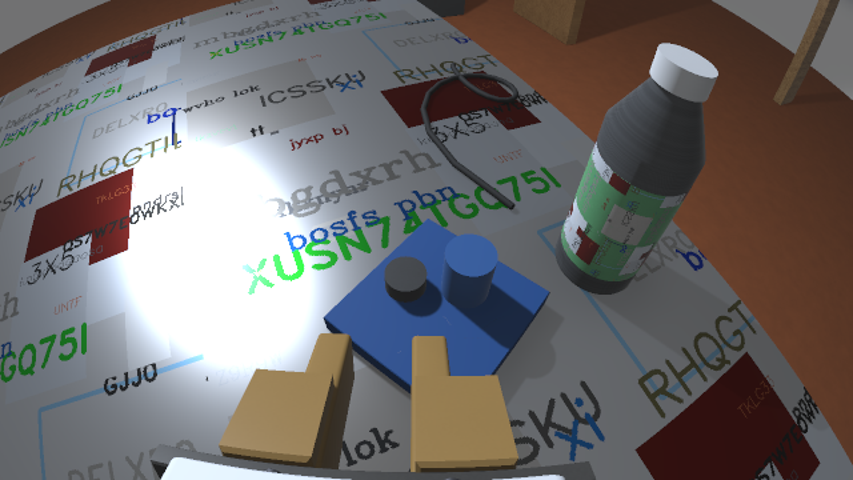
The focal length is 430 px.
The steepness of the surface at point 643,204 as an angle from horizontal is 90°.
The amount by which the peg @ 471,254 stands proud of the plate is 1.2 inches.
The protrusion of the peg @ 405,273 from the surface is 0.4 inches.
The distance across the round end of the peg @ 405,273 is 0.9 inches.
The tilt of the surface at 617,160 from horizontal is 90°.
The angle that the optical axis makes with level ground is 51°.
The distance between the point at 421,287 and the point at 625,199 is 4.4 inches.
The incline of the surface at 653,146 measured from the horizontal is 62°.
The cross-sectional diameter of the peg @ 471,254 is 1.0 inches.
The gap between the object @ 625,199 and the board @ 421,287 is 1.0 inches.
